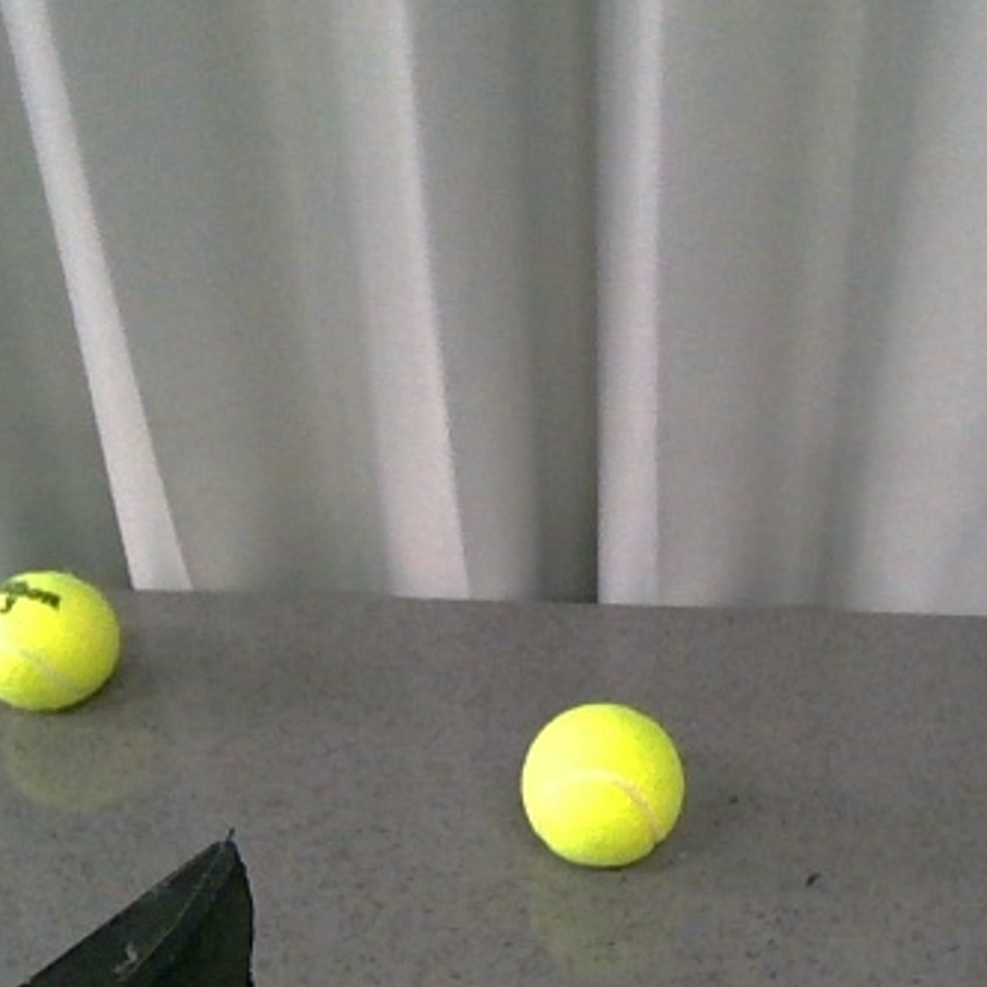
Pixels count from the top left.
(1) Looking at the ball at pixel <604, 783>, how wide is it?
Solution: About 6.6cm across.
